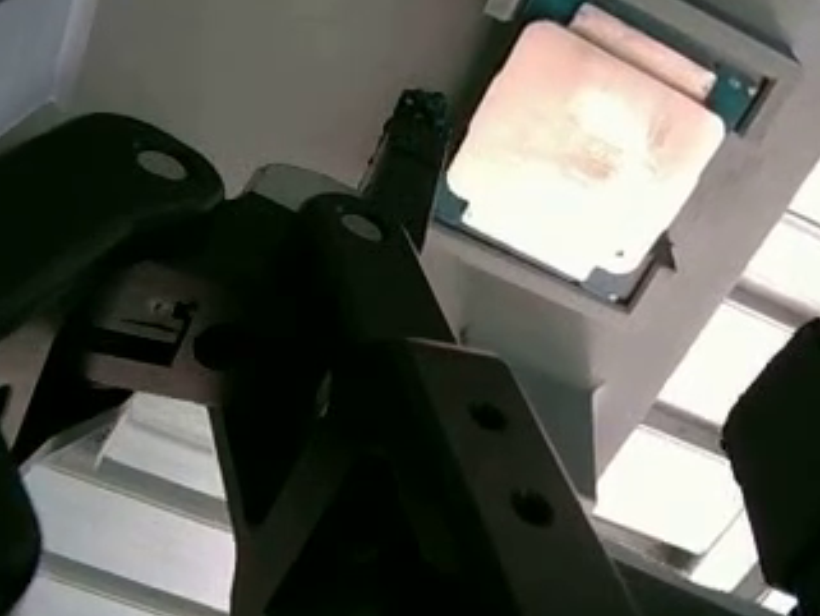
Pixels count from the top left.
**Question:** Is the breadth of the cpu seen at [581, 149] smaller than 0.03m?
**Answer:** No

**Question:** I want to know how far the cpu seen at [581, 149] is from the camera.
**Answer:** Its depth is about 7.5in.

